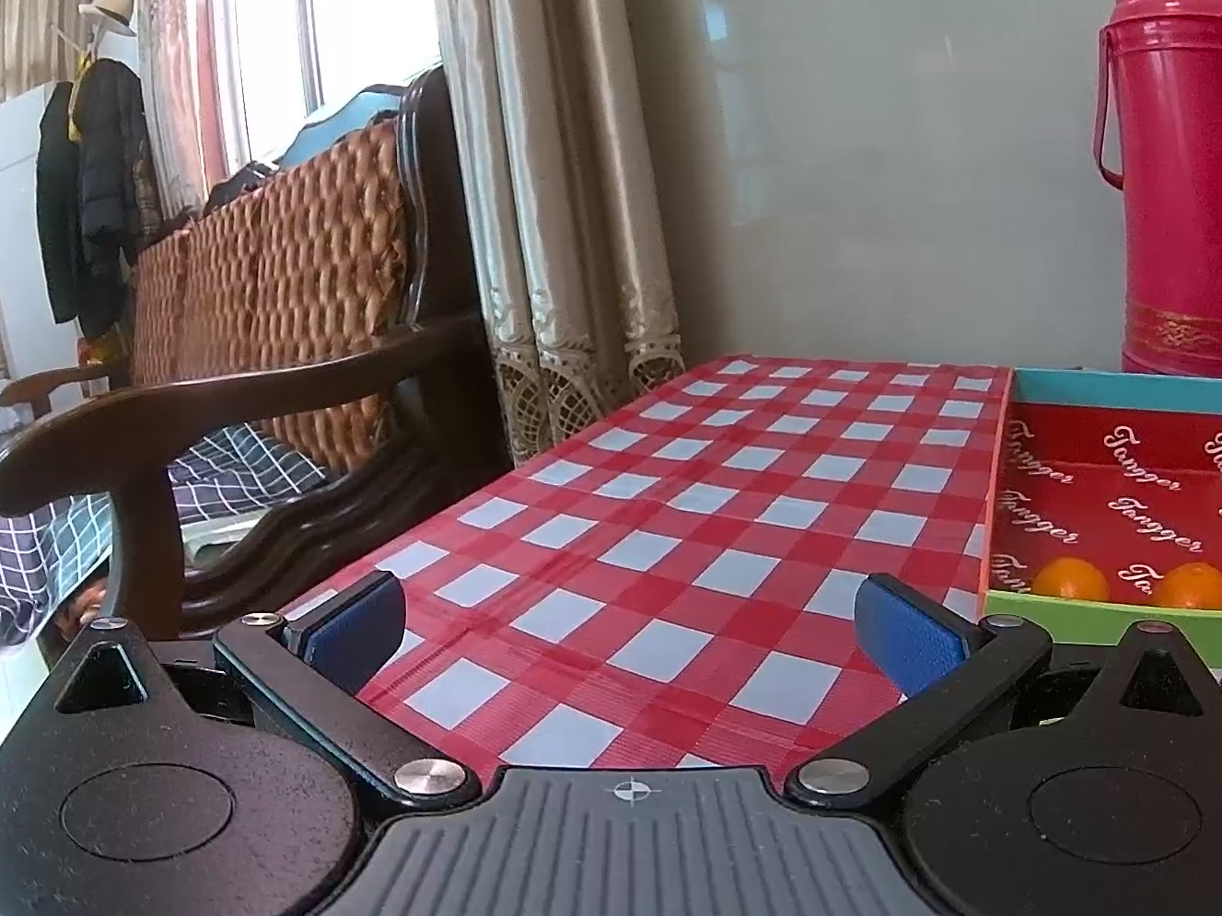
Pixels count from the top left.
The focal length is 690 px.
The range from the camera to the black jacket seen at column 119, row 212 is 60.6 inches.
